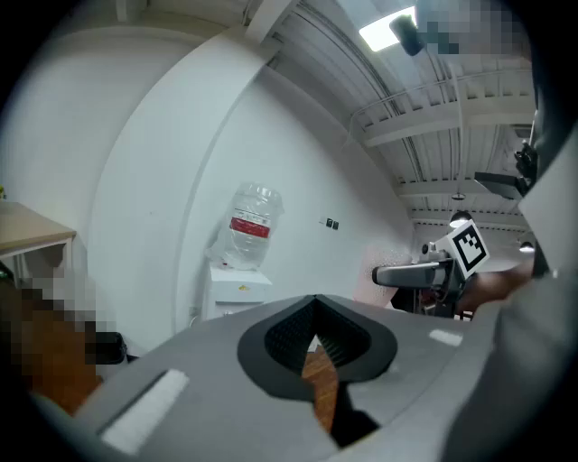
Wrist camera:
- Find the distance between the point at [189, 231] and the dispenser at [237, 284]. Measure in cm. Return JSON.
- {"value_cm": 51.4}
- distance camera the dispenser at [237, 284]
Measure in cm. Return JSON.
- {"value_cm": 58.1}
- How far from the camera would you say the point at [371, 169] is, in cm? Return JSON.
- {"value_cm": 202.2}
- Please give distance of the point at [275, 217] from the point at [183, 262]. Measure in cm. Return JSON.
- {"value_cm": 67.6}
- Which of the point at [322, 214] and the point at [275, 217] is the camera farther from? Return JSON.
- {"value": "point at [322, 214]"}
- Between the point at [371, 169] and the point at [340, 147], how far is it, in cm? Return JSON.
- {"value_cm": 85.7}
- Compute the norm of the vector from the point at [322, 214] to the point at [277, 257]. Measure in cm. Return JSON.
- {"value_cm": 69.6}
